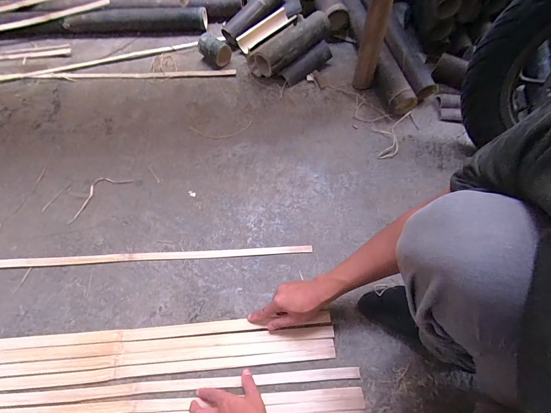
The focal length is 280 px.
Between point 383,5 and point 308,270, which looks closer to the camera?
point 308,270

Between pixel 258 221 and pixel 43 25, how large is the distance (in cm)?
112.9

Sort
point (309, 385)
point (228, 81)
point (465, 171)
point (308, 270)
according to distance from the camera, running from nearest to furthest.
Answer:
point (465, 171)
point (309, 385)
point (308, 270)
point (228, 81)

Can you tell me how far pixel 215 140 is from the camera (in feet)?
2.653

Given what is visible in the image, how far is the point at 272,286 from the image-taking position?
2.066ft

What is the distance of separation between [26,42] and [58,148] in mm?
565

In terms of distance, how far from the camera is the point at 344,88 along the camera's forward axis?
2.910 ft

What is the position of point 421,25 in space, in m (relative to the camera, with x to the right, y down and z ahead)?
(0.458, -0.567, 0.866)

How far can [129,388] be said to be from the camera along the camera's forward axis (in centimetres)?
54.6

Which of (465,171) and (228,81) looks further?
(228,81)

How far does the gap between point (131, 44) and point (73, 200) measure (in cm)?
63.8

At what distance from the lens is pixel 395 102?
802mm

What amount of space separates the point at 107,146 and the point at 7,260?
374 mm

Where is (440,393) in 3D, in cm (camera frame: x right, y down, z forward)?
(31.7, 36.0, 53.1)

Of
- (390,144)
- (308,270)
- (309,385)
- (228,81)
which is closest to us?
(309,385)

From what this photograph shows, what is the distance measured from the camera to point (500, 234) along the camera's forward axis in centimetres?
20.9

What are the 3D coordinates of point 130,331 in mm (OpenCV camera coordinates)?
(-312, 267, 593)

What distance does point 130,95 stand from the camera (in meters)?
0.916

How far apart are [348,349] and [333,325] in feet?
0.173

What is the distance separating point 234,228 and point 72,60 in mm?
880

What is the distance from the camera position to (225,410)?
18.56 inches

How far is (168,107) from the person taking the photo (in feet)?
2.909

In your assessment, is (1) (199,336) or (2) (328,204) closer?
(1) (199,336)
